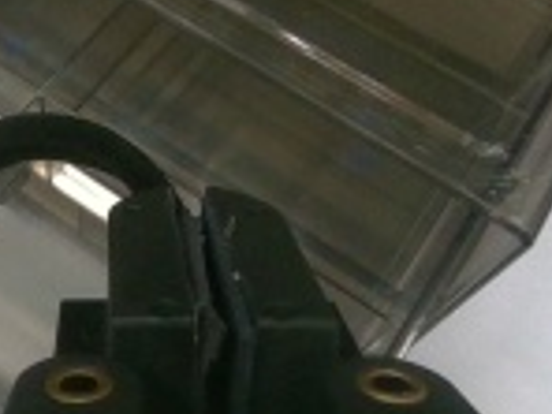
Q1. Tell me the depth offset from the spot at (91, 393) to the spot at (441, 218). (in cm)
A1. The spot at (441, 218) is farther by 6.3 cm.

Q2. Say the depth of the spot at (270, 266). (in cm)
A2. The depth is 9.0 cm.

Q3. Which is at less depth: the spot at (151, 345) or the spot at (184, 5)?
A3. The spot at (151, 345) sits closer.

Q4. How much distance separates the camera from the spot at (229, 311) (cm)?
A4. That's 8.3 cm.

